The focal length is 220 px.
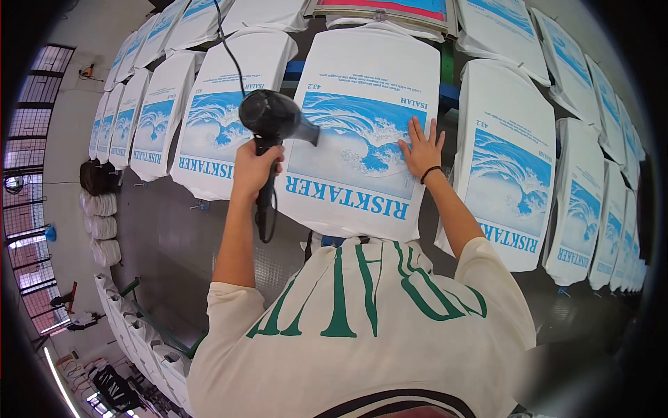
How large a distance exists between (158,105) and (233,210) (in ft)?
3.062

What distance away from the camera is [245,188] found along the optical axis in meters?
0.337

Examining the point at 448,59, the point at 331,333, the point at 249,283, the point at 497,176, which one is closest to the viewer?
the point at 331,333

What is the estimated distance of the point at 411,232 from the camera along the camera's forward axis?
551mm

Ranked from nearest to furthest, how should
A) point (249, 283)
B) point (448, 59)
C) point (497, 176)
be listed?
point (249, 283)
point (497, 176)
point (448, 59)

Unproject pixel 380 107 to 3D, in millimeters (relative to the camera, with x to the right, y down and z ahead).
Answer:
(144, -283, 531)

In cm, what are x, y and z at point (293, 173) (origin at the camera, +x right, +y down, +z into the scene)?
(-9.7, -10.4, 60.2)

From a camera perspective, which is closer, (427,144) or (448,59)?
(427,144)

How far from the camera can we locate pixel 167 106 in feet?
2.330

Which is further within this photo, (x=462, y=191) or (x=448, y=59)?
(x=448, y=59)

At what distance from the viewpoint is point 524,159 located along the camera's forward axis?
440 mm

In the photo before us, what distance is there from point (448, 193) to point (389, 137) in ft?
0.724

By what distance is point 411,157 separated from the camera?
49.1 centimetres

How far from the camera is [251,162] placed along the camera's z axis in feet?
1.110

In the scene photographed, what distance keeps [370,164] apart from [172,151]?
0.840 meters

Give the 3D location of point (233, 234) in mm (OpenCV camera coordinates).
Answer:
(-162, 42, 341)

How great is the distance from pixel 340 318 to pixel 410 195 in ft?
1.373

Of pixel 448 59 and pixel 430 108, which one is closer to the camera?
pixel 430 108

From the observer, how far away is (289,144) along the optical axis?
0.598 m

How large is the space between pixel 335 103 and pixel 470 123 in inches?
15.77

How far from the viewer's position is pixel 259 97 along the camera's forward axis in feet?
0.972

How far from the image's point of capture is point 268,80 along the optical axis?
1.944 ft

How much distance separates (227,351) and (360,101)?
623 mm
